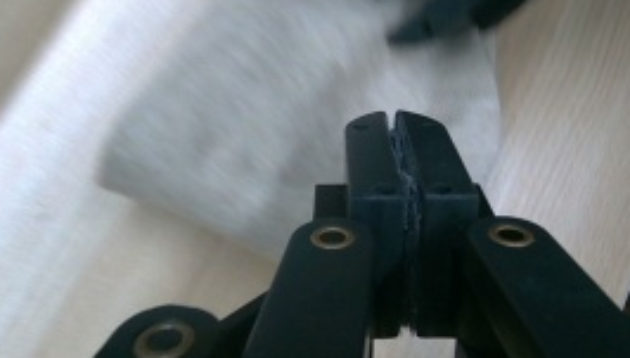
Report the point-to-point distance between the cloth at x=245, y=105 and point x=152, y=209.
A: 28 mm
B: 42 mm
B: 42 mm
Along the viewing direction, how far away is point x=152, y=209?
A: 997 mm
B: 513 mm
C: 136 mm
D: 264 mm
C: 136 mm
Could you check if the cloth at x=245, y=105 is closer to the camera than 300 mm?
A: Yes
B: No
A: Yes
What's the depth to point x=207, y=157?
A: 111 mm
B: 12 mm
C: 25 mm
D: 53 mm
A: 111 mm
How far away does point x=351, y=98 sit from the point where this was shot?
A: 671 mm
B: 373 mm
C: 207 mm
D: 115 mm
D: 115 mm
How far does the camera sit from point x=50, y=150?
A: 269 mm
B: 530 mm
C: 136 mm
C: 136 mm
